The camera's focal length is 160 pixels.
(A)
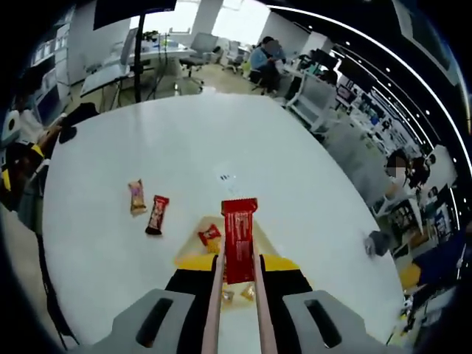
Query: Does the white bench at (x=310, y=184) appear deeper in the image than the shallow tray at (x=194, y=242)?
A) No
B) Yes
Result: B) Yes
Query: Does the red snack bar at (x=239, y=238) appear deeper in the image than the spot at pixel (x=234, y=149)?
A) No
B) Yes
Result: A) No
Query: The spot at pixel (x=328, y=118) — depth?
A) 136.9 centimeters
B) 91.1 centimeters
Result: A) 136.9 centimeters
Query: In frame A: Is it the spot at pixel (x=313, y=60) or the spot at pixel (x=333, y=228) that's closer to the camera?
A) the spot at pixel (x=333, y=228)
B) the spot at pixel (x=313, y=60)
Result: A) the spot at pixel (x=333, y=228)
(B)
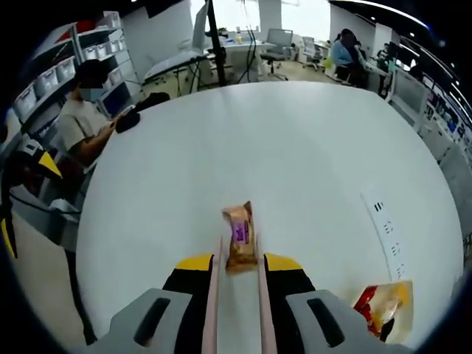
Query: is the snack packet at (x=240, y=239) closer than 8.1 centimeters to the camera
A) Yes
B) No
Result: B) No
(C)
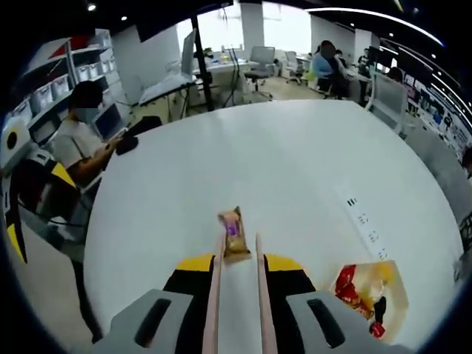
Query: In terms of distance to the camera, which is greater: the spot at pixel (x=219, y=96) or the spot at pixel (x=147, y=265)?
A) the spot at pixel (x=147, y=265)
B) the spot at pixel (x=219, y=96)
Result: B) the spot at pixel (x=219, y=96)
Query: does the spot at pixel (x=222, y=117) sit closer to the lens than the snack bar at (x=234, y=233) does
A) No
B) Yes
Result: A) No
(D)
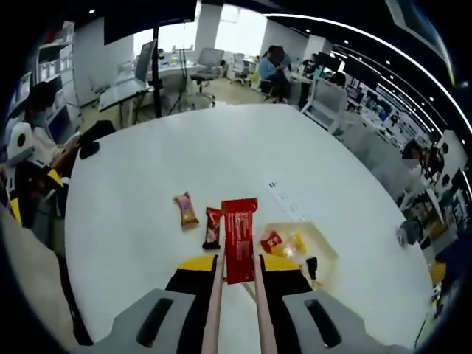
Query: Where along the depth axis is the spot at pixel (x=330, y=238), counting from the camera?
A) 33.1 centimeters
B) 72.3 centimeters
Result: A) 33.1 centimeters
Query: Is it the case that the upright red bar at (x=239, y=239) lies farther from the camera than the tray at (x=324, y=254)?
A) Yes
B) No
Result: B) No
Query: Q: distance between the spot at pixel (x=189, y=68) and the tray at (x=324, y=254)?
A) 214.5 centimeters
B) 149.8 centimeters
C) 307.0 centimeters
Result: A) 214.5 centimeters
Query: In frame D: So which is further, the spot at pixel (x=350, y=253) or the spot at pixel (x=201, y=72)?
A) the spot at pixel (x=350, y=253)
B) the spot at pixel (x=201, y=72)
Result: B) the spot at pixel (x=201, y=72)
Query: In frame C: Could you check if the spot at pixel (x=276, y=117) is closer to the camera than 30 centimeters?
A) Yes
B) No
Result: B) No
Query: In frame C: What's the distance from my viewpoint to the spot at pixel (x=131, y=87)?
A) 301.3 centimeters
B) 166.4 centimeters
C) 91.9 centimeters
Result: A) 301.3 centimeters
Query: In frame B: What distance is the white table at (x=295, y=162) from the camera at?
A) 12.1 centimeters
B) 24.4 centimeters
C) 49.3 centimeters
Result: B) 24.4 centimeters
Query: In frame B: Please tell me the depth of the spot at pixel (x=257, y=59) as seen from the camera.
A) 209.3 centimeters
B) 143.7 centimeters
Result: B) 143.7 centimeters
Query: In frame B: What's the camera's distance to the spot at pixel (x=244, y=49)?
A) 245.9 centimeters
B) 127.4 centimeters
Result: B) 127.4 centimeters
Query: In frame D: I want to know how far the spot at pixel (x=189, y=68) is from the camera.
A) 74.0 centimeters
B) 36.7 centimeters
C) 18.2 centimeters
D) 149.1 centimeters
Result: D) 149.1 centimeters
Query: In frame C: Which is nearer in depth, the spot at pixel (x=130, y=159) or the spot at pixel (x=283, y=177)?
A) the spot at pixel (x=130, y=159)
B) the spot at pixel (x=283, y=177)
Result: B) the spot at pixel (x=283, y=177)
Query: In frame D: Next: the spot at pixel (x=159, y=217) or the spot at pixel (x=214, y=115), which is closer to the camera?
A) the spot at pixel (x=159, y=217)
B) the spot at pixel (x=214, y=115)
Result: A) the spot at pixel (x=159, y=217)
